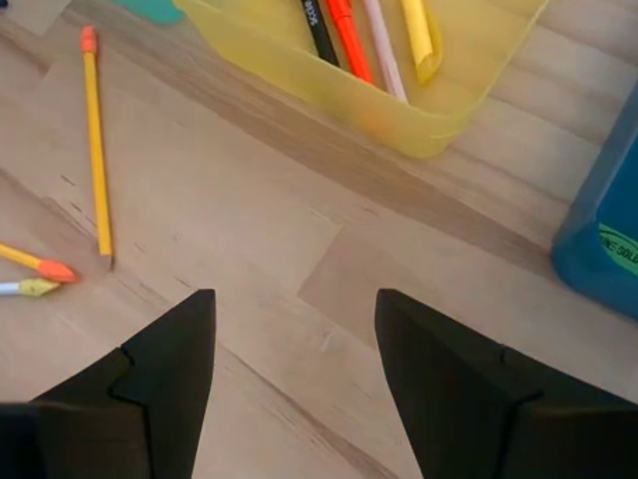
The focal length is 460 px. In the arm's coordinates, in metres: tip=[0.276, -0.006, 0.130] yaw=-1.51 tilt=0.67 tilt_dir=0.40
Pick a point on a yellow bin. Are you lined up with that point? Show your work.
Yellow bin: pixel (486, 41)
Where the gripper would land if lowered vertically: (346, 330)
Gap right in the picture ≈ 0.088 m
Gap up in the picture ≈ 0.165 m
Picture right, in the arm's axes = (cos(yaw), sin(yaw)) = (cos(-1.51), sin(-1.51)) = (0.061, -0.998)
Picture up, in the arm's axes = (-sin(yaw), cos(yaw)) = (0.998, 0.061)
Move = gap right * picture right + gap up * picture up = 0.088 * (0.061, -0.998) + 0.165 * (0.998, 0.061) = (0.170, -0.078) m
Goal = tip + move = (0.276, -0.006) + (0.170, -0.078) = (0.446, -0.084) m
Distance to move = sqrt(0.170^2 + (-0.078)^2) = 0.187 m
Lined up (within 0.02 m)? 0.187 >= 0.02, so no
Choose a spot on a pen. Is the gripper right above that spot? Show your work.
Pen: pixel (324, 41)
Where the gripper would land if lowered vertically: (346, 330)
Gap right in the picture ≈ -0.005 m
Gap up in the picture ≈ 0.173 m
Picture right, in the arm's axes = (cos(yaw), sin(yaw)) = (cos(-1.51), sin(-1.51)) = (0.061, -0.998)
Picture up, in the arm's axes = (-sin(yaw), cos(yaw)) = (0.998, 0.061)
Move = gap right * picture right + gap up * picture up = -0.005 * (0.061, -0.998) + 0.173 * (0.998, 0.061) = (0.172, 0.016) m
Goal = tip + move = (0.276, -0.006) + (0.172, 0.016) = (0.448, 0.010) m
Distance to move = sqrt(0.172^2 + 0.016^2) = 0.173 m
Lined up (within 0.02 m)? 0.173 >= 0.02, so no
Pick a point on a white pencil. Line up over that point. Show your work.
White pencil: pixel (33, 288)
Where the gripper would land if lowered vertically: (346, 330)
Gap right in the picture ≈ -0.189 m
Gap up in the picture ≈ 0.027 m
Picture right, in the arm's axes = (cos(yaw), sin(yaw)) = (cos(-1.51), sin(-1.51)) = (0.061, -0.998)
Picture up, in the arm's axes = (-sin(yaw), cos(yaw)) = (0.998, 0.061)
Move = gap right * picture right + gap up * picture up = -0.189 * (0.061, -0.998) + 0.027 * (0.998, 0.061) = (0.015, 0.190) m
Goal = tip + move = (0.276, -0.006) + (0.015, 0.190) = (0.291, 0.184) m
Distance to move = sqrt(0.015^2 + 0.190^2) = 0.191 m
Lined up to begin with (within 0.02 m)? 0.191 >= 0.02, so no
